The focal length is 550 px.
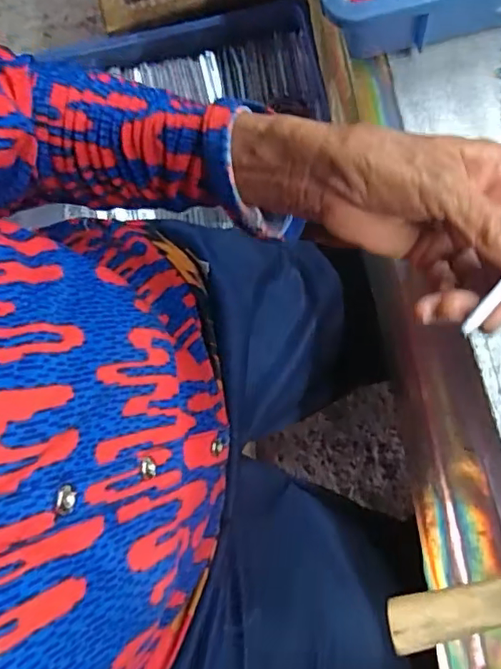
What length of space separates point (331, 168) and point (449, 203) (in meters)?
0.053

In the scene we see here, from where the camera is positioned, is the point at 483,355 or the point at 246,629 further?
the point at 246,629

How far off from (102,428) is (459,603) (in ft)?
0.643

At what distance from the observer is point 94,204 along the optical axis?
0.370m

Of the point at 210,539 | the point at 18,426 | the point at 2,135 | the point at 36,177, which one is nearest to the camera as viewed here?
the point at 18,426

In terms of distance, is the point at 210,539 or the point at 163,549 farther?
the point at 210,539

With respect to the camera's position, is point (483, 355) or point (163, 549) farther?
point (163, 549)

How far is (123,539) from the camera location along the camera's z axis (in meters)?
0.307

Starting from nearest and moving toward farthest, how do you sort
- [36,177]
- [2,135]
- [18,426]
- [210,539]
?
[18,426] → [2,135] → [36,177] → [210,539]

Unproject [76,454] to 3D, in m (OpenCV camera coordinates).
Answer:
(-0.072, 0.049, 0.279)

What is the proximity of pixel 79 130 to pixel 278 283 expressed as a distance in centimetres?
21.3

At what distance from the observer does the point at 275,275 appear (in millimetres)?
468

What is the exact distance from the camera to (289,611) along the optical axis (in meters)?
0.431

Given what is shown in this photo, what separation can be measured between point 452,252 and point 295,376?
0.882 ft

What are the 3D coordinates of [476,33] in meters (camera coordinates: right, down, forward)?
(0.181, -0.243, 0.385)

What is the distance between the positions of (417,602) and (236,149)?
0.793 ft

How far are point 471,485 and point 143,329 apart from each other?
23.9 cm

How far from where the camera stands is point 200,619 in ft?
1.412

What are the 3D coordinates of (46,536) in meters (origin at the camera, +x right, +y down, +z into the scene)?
(-0.077, 0.078, 0.261)

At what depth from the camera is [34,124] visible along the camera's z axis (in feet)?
1.008

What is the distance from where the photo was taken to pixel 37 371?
0.260m

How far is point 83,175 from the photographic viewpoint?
0.320 metres

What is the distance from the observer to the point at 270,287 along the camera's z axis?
1.551 feet
